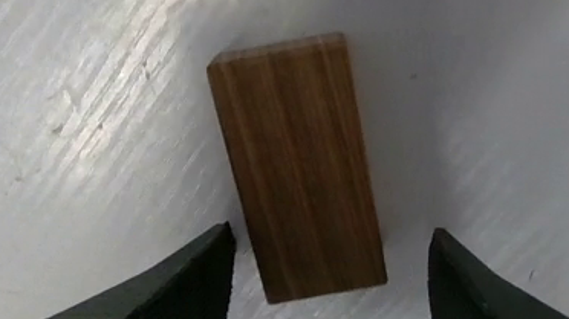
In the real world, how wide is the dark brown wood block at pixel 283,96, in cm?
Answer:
2.9
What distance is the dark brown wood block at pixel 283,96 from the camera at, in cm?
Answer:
12.7
